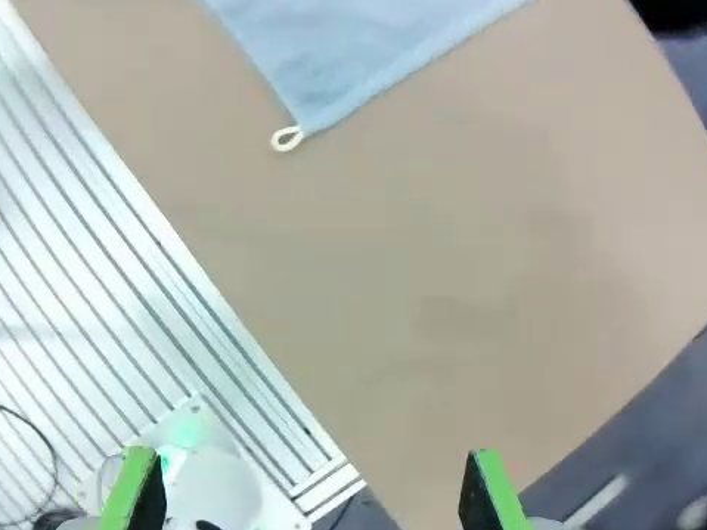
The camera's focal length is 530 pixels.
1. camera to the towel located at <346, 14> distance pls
The towel located at <346, 14> is at a depth of 50.9 centimetres.
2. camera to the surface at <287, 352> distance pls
The surface at <287, 352> is at a depth of 51.6 centimetres.
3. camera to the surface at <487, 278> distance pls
The surface at <487, 278> is at a depth of 53.9 centimetres.
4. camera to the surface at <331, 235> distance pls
The surface at <331, 235> is at a depth of 51.7 centimetres.
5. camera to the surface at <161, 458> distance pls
The surface at <161, 458> is at a depth of 60.7 centimetres.
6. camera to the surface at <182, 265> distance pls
The surface at <182, 265> is at a depth of 62.9 centimetres.
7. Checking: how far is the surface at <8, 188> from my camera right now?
The surface at <8, 188> is at a depth of 59.6 centimetres.
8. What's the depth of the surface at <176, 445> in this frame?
The distance from the camera to the surface at <176, 445> is 62.2 centimetres.
